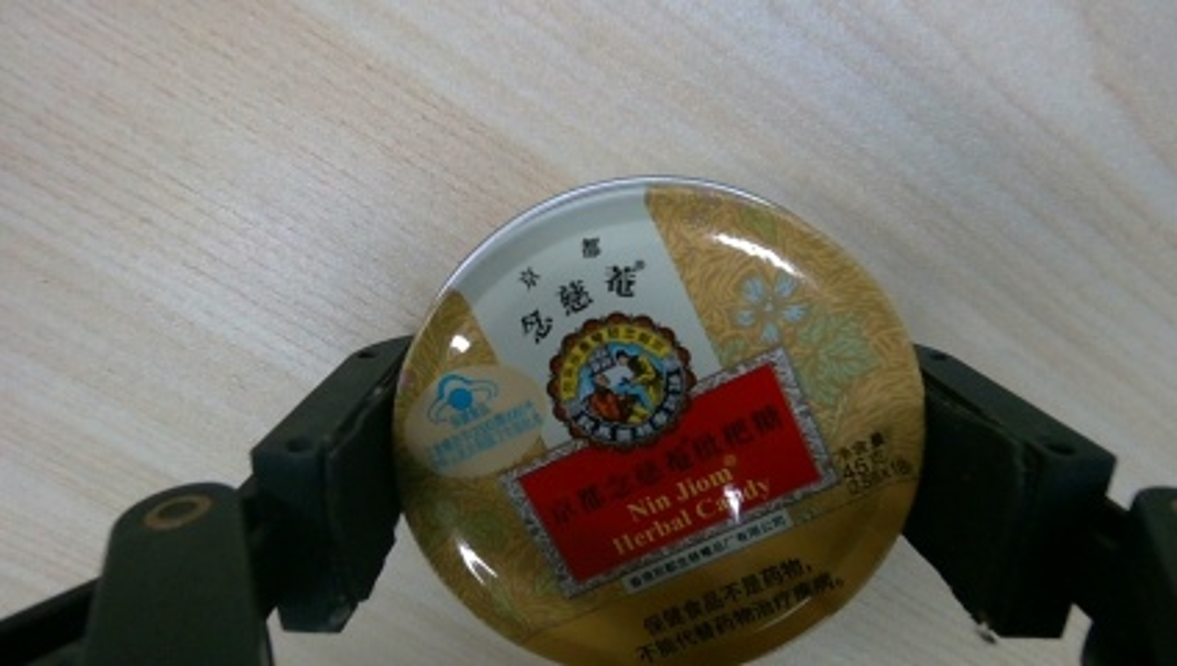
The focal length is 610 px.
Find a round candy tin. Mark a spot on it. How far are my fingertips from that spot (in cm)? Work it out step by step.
Where the fingertips would meet: at (635, 367), depth ≈ 11.2 cm
Round candy tin: at (662, 428), depth ≈ 6.8 cm
Forward = object depth − fingertip depth = 6.8 − 11.2 = -4.4 cm
Right of the fingertips ≈ 0.0 cm
Down from the fingertips ≈ 0.4 cm
Distance = √(forward² + right² + down²) = √((-4.4)² + 0.0² + 0.4²) = 4.4 cm
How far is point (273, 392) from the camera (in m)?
0.103
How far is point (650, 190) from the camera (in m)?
0.064
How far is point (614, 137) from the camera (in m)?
0.093
